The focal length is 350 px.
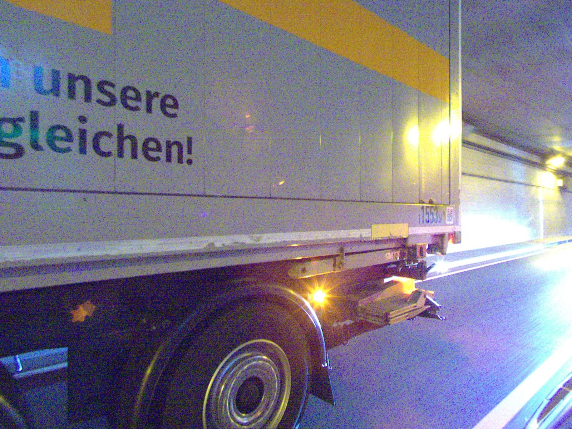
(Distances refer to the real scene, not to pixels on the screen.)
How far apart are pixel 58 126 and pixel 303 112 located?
3.78 feet

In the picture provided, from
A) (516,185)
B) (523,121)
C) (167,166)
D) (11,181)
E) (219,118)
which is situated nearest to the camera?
(11,181)

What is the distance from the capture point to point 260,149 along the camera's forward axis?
1.74 meters

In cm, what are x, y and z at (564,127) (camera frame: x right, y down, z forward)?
(1046, -315, 1340)

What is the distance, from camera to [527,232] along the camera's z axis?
56.1ft

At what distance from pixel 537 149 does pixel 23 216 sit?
72.0ft

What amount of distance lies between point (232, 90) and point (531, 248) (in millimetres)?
16317

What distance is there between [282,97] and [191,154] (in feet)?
1.90

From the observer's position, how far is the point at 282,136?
188 cm

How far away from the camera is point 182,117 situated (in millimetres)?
1565

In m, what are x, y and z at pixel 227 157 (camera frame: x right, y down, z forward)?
(-0.27, -0.26, 1.66)

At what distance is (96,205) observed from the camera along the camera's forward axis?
50.8 inches

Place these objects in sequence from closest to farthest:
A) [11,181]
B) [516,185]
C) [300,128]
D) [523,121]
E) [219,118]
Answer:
[11,181], [219,118], [300,128], [523,121], [516,185]

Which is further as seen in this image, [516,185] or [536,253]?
[516,185]

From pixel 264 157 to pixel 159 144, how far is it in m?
0.63

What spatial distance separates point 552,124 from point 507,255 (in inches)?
195

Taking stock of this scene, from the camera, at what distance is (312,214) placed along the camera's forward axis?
2083 mm

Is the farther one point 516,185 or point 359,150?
point 516,185

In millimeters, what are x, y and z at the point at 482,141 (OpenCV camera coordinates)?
(7613, -2714, 13774)

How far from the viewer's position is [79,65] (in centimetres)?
127

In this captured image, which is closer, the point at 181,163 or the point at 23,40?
the point at 23,40

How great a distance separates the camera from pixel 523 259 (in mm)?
11331

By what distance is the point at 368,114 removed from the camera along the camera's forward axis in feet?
8.41
